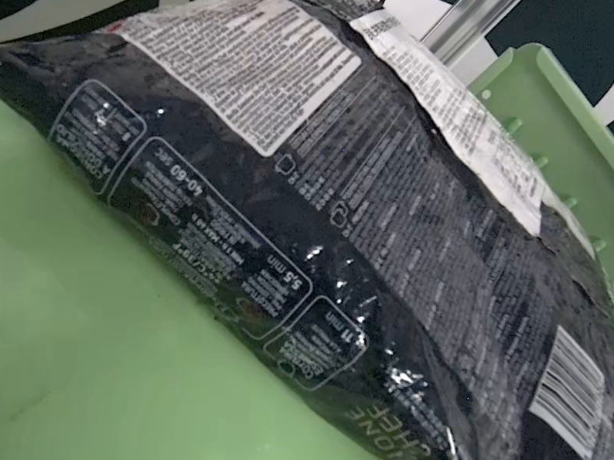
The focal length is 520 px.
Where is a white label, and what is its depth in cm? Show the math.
Location: (485, 148)
Endpoints: (366, 14), (540, 209)
Size in pixels = sqrt((540 - 366)**2 + (209 - 14)**2) = 261 px
True size ~ 11.3 cm
Distance from the camera = focal length * true size / size in pixels = 520 * 11.3 / 261 = 22.5 cm
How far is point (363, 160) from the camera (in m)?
0.171
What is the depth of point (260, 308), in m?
0.155
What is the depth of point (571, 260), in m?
0.223
